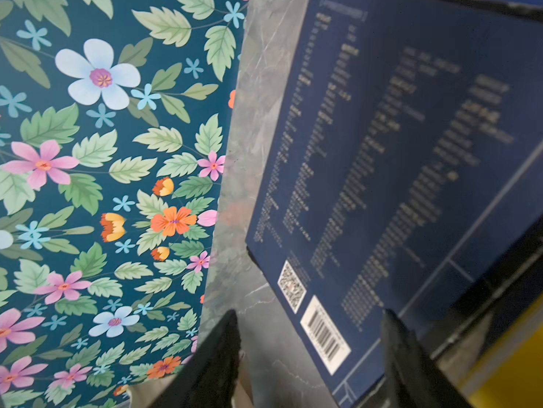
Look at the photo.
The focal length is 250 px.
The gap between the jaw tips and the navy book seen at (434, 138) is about 84 millimetres.
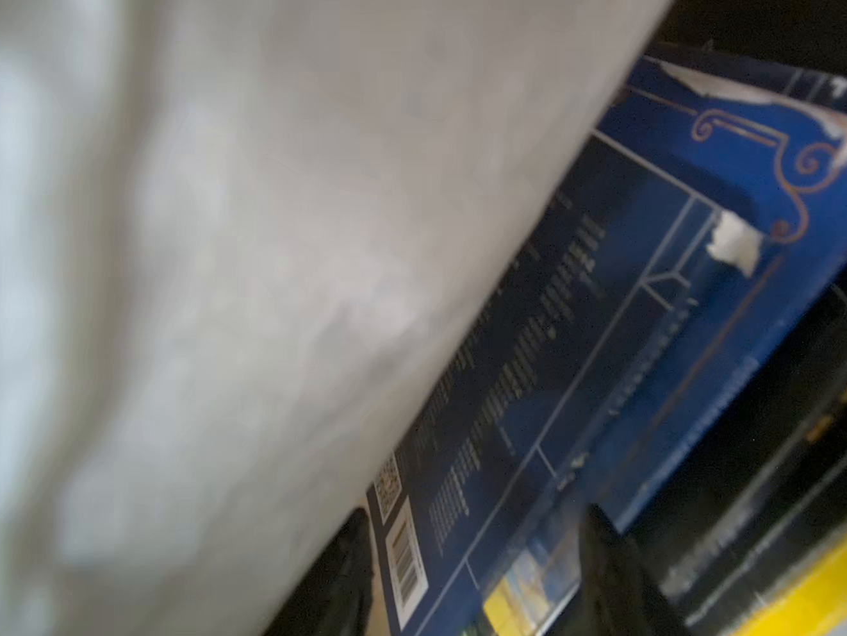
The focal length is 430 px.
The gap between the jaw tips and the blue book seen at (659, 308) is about 62 millimetres.
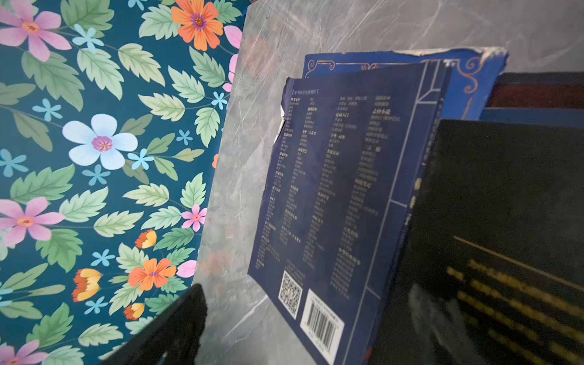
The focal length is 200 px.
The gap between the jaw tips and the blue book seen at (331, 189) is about 71 millimetres.
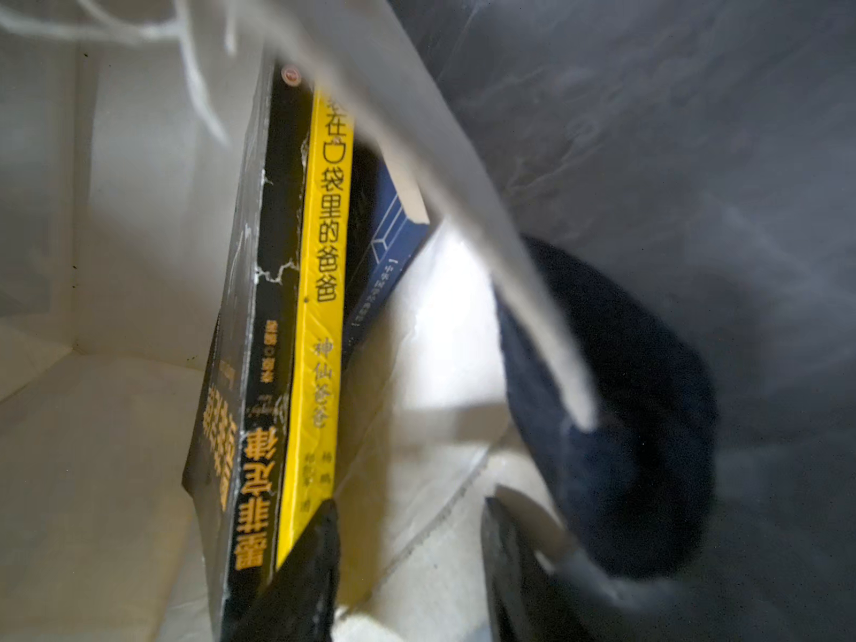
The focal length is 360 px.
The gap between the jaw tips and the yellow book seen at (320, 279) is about 66 millimetres.
